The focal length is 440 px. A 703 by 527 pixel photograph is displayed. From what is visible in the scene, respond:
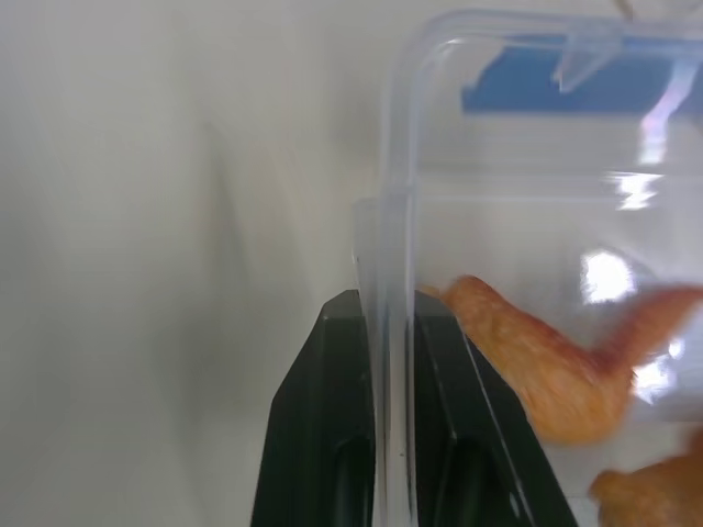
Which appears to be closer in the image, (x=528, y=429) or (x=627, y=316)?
(x=528, y=429)

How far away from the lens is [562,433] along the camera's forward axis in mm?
112

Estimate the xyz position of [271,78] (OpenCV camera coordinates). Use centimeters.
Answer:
(-2.5, -5.9, 13.7)

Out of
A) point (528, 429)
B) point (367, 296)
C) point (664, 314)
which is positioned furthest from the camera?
point (664, 314)

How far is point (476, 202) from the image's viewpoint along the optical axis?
5.09 inches

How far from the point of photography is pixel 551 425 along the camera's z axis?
111mm

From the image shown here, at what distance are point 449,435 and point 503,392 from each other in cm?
1.2

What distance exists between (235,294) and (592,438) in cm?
10.4

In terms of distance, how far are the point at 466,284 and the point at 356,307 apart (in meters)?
0.051

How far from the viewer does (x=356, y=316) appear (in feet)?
0.246

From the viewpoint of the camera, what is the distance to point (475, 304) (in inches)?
4.57

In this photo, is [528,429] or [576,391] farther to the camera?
[576,391]

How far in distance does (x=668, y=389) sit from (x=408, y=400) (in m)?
0.103

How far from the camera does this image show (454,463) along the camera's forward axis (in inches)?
2.37

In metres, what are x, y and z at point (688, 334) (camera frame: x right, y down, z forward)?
(0.102, 0.021, 0.129)

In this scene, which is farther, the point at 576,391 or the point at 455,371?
the point at 576,391

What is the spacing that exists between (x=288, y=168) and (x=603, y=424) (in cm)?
11.3

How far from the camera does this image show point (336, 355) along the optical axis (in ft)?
0.222

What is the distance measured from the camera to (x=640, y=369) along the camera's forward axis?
0.414ft

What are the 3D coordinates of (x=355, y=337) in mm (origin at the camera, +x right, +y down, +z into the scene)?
(1, 12, 71)

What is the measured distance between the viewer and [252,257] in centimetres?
12.8

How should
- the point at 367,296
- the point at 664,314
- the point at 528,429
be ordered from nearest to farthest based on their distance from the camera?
the point at 528,429, the point at 367,296, the point at 664,314

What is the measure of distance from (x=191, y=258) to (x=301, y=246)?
3.2 cm
